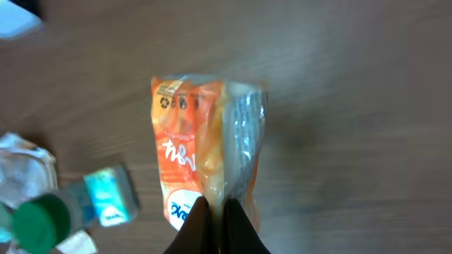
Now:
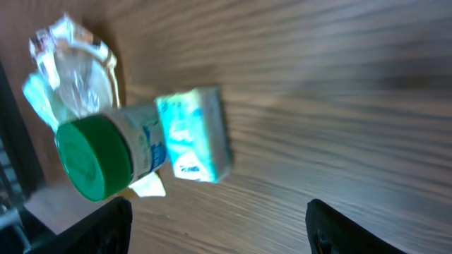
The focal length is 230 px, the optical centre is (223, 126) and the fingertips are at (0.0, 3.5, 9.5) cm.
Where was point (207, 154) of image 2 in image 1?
[121, 203]
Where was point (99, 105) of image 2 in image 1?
[37, 191]
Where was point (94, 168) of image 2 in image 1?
[45, 232]
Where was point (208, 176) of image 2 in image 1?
[125, 217]
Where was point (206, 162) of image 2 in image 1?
[121, 208]
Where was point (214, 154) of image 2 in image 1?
[125, 202]
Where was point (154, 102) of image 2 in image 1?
[83, 179]
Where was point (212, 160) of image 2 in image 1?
[125, 206]
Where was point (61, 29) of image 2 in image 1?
[5, 143]
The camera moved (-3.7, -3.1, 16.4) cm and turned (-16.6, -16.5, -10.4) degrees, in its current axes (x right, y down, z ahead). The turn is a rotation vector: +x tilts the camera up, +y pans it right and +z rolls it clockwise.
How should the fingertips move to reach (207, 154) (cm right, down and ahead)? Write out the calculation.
Match in image 1: (121, 203)
Lens distortion: small
With the camera's turn undone = (121, 203) rotated by (16.6, 16.5, 10.4) degrees = (191, 119)
Parallax in y = 119 - 154 = -35 px
Pixels from centre = 119 - 126 = -7 px
Depth = (focal length × move down - pixels from centre × move ahead) / parallax = (230 × (-3.1) - (-7) × 16.4) / (-35) = (-713 - (-114.8)) / (-35) = -598.2 / (-35) = 17.1 cm
Right of the camera = (x - centre x) × depth / focal length = (207 - 223) × 17.1 / 230 = -1.2 cm
Down from the camera = (y - centre y) × depth / focal length = (154 - 126) × 17.1 / 230 = 2.1 cm
From the fingertips = (right, down, depth) - fingertips = (-1.2, 2.1, 17.1) - (0.0, 3.5, 9.5) = (-1.2, -1.4, 7.6) cm
Between the fingers? no
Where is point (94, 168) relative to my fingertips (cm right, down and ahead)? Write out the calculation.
Match in image 1: (45, 232)
Lens distortion: small
With the camera's turn undone = (45, 232) rotated by (16.6, 16.5, 10.4) degrees = (134, 128)
Parallax in x = 134 - 94 = 40 px
Pixels from centre = 134 - 223 = -89 px
Depth = (focal length × move right - pixels from centre × move ahead) / parallax = (230 × (-3.7) - (-89) × 16.4) / 40 = (-851 - (-1459.6)) / 40 = 608.6 / 40 = 15.2 cm
Right of the camera = (x - centre x) × depth / focal length = (94 - 223) × 15.2 / 230 = -8.5 cm
Down from the camera = (y - centre y) × depth / focal length = (168 - 126) × 15.2 / 230 = 2.8 cm
From the fingertips = (right, down, depth) - fingertips = (-8.5, 2.8, 15.2) - (0.0, 3.5, 9.5) = (-8.5, -0.7, 5.7) cm
Between the fingers? no
